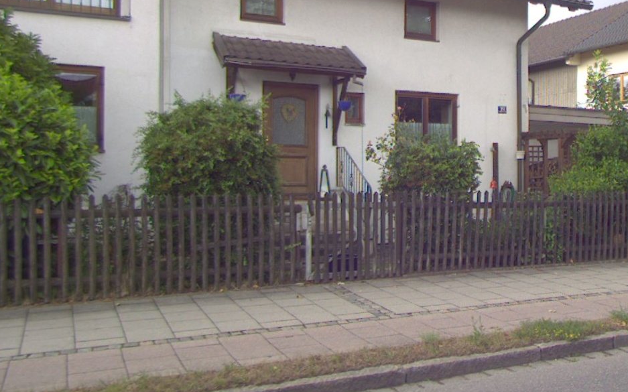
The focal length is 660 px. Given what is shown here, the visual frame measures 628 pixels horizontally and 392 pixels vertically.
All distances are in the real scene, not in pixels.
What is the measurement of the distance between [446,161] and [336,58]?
3.87 m

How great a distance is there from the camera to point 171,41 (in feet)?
38.0

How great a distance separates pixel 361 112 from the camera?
12.7m

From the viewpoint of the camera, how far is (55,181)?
702 centimetres

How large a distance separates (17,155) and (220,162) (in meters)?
1.92

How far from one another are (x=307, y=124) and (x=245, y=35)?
6.32 feet

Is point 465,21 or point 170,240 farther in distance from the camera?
point 465,21

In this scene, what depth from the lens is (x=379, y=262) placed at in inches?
387

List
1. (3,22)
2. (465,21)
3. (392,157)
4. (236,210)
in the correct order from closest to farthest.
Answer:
(236,210) → (392,157) → (3,22) → (465,21)

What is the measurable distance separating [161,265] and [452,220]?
11.7ft

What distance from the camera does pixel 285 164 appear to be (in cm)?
1242

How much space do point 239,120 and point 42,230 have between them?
7.31 ft

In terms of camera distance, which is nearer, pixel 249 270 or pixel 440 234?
pixel 249 270

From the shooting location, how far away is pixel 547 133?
13401 millimetres

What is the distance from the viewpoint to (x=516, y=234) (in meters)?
8.78

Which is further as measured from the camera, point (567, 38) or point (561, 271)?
point (567, 38)

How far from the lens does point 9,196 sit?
6.87m

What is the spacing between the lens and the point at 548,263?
8.71 meters

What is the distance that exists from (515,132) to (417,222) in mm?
6407

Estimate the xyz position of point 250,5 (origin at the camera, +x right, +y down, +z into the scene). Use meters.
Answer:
(-1.10, -3.30, 12.14)

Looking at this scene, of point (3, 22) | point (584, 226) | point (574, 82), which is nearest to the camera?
point (584, 226)

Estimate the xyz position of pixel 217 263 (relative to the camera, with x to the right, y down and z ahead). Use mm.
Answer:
(-1005, 701, 7527)

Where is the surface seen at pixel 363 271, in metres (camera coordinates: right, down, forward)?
(0.61, 0.87, 8.03)
